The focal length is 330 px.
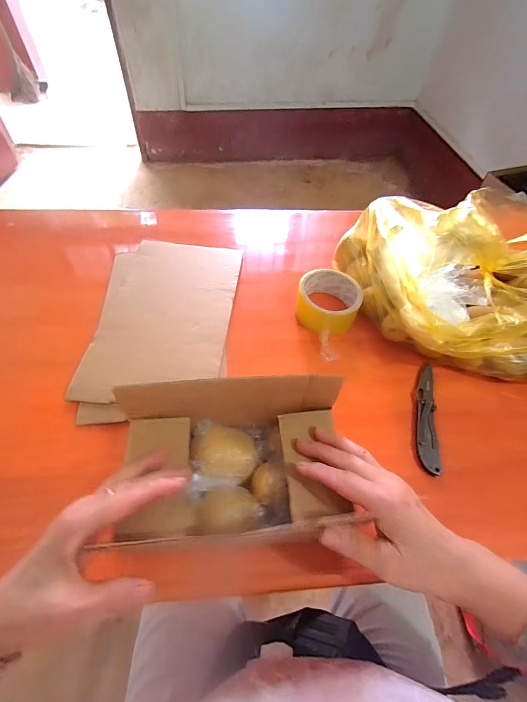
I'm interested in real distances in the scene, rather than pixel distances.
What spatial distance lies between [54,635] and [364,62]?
2.830 metres

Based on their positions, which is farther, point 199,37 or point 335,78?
point 335,78

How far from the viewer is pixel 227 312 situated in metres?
0.488

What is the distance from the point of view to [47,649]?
765 mm

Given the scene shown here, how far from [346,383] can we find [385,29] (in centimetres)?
229.9

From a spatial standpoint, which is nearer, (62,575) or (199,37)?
(62,575)

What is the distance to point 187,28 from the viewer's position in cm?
167.5

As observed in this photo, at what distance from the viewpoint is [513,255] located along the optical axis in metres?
0.473

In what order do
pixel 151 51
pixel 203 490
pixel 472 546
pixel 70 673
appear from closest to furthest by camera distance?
1. pixel 472 546
2. pixel 203 490
3. pixel 70 673
4. pixel 151 51

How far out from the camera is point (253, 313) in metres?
0.514

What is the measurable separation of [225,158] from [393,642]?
248.4cm

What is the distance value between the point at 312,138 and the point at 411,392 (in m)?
2.379

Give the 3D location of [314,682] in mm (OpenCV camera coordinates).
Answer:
(34, 219, 217)

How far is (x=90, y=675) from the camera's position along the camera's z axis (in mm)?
786

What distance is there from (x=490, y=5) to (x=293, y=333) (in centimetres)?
217.8

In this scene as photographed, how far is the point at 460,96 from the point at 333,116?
2.413ft

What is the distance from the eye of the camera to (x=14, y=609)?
20.0 centimetres

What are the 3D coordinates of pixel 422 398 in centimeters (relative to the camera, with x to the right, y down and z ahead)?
(20.5, 6.1, 42.4)

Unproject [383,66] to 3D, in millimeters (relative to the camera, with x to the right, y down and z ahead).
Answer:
(703, -1662, 1917)

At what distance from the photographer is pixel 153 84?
1.796 m

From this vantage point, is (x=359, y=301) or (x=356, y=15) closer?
(x=359, y=301)

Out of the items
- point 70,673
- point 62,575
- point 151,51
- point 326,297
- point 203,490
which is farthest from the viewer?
point 151,51

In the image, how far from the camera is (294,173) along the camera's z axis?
2424 mm
